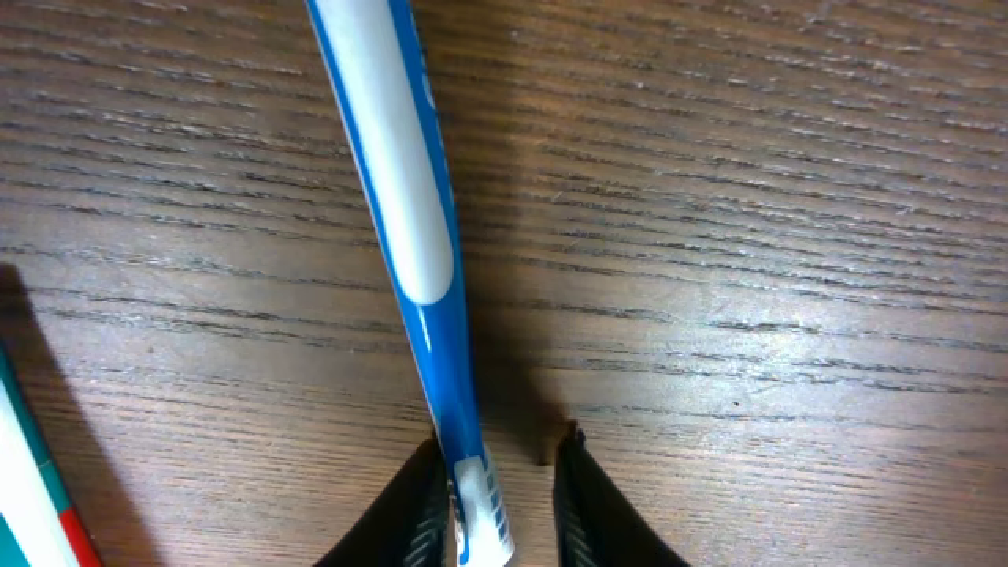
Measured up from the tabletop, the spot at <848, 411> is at 0cm.
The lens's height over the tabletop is 7cm.
